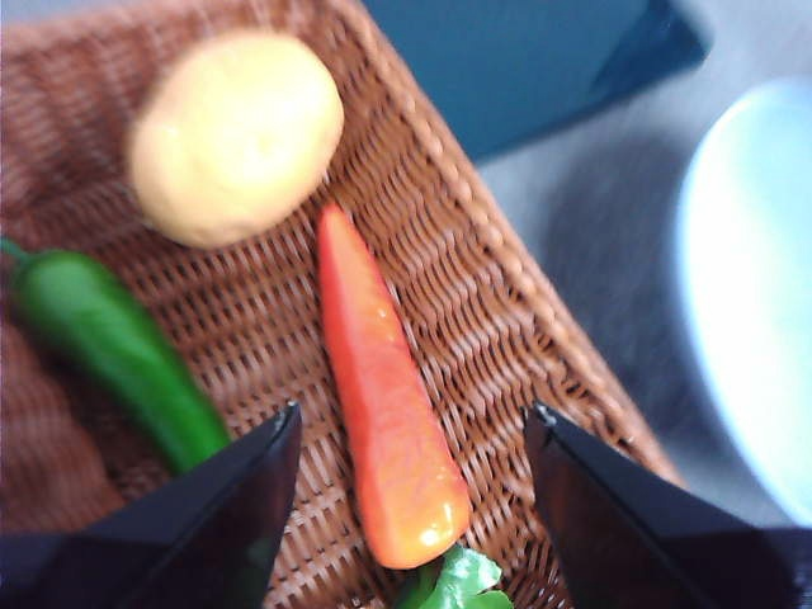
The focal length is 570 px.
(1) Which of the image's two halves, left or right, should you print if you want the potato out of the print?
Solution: right
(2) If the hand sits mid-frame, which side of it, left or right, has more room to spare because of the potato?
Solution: right
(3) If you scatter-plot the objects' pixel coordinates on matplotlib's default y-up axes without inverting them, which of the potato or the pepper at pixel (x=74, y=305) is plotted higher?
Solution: the pepper
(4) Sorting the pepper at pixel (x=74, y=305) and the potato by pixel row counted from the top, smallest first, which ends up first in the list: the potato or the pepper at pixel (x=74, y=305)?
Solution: the potato
